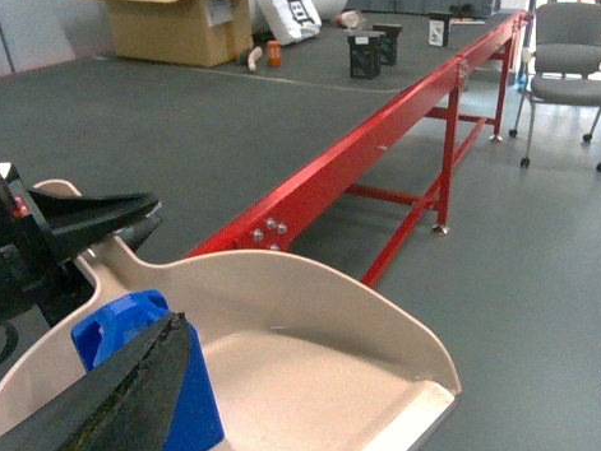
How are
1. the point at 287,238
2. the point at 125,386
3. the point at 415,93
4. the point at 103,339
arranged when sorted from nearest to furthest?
the point at 125,386
the point at 103,339
the point at 287,238
the point at 415,93

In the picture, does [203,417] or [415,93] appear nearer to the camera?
[203,417]

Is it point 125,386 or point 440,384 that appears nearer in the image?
point 125,386

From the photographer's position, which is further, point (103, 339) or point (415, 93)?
point (415, 93)

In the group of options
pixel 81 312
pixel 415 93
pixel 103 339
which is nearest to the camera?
pixel 103 339

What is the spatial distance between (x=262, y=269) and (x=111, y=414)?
25.7cm

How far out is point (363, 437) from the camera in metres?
0.270

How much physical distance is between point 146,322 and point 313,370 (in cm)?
11.3

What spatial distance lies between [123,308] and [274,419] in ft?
0.353

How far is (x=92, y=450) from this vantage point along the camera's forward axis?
0.073m

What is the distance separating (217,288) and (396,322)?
0.115m

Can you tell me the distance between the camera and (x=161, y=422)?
93 mm

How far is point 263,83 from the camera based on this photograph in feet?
5.190

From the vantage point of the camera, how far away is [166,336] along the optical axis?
3.61 inches

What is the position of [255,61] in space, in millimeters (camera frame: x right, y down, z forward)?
(-156, -583, 1827)

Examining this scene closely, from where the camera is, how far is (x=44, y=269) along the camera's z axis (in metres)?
0.311

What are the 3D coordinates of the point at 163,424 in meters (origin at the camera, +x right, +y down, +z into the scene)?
(-0.024, 0.036, 0.094)

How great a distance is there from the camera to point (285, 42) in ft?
6.757

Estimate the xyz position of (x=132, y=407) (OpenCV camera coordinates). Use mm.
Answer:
(-26, 28, 81)

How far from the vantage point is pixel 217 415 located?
277mm

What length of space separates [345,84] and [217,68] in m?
0.490

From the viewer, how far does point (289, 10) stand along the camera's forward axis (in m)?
2.062
